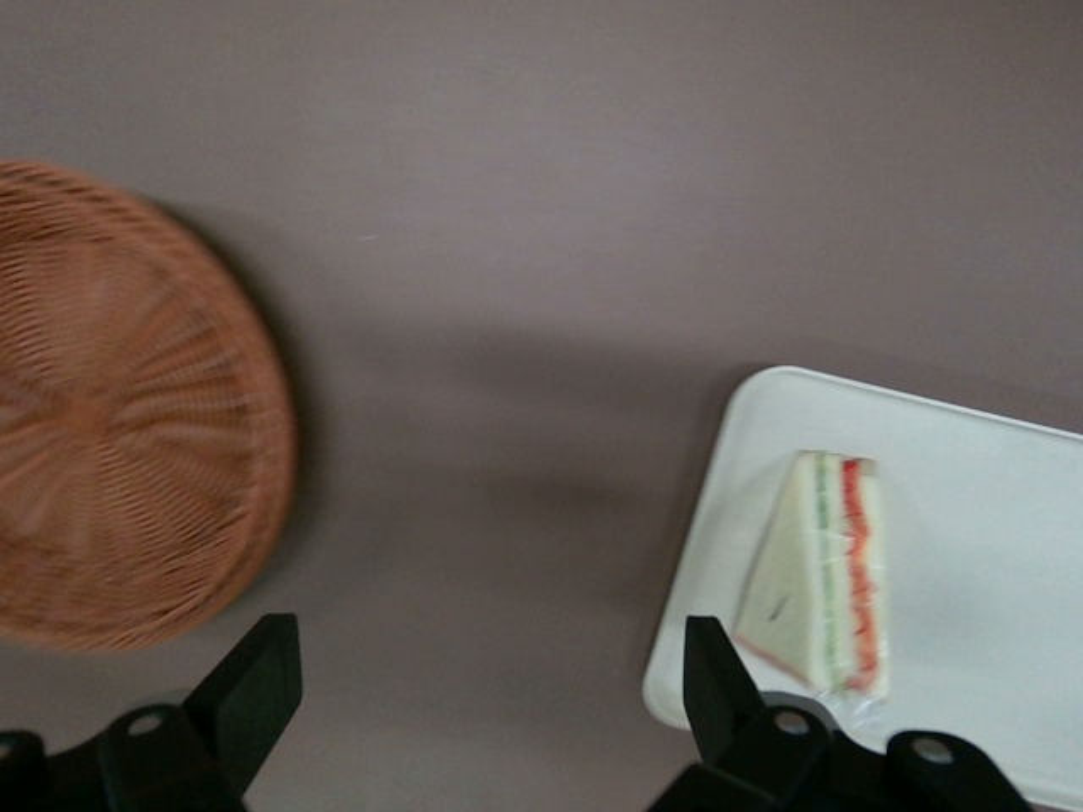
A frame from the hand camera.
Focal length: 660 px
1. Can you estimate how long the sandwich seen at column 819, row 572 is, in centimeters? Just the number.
14.4
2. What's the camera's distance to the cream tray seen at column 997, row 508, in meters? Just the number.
0.425
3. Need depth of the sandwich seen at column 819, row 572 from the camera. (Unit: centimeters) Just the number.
36.7
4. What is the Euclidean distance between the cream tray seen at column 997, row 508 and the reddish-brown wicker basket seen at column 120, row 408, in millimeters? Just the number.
569
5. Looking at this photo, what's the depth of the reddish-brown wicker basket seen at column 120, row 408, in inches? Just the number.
16.4
